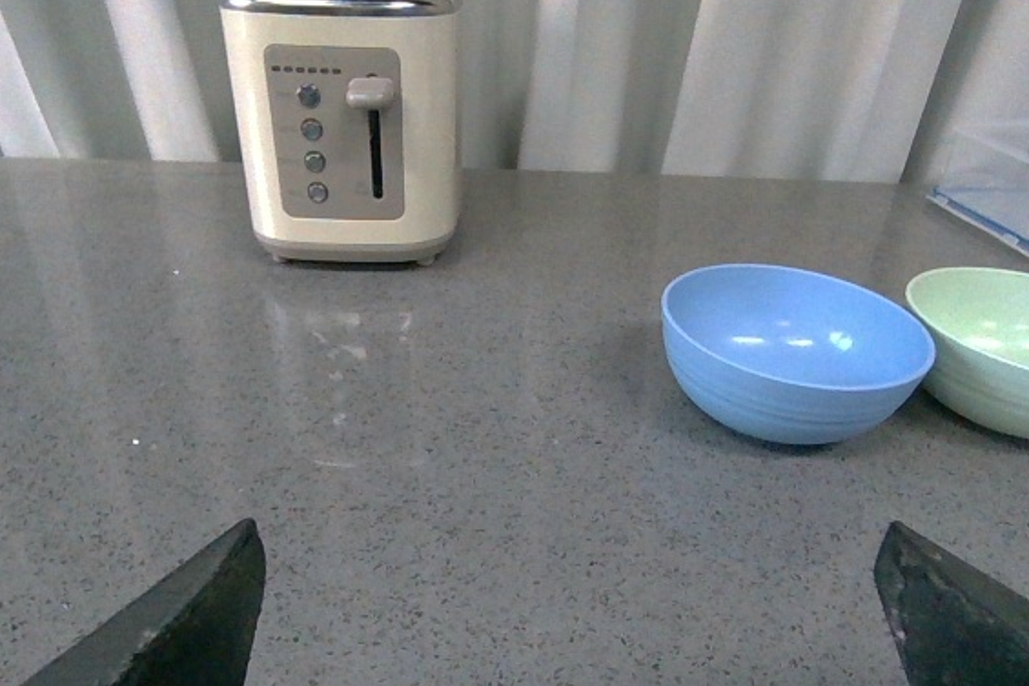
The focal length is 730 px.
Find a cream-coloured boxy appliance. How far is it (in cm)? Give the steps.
Location: (341, 57)
Edge pixels: (237, 115), (456, 115)
Apparent span = 456 - 237 = 219 px
True span ≈ 14.4 cm
Depth = focal length × true span / apparent span = 730 × 14.4 / 219 = 48.0 cm
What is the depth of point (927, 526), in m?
0.33
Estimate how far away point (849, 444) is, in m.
0.38
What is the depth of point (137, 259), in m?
0.55
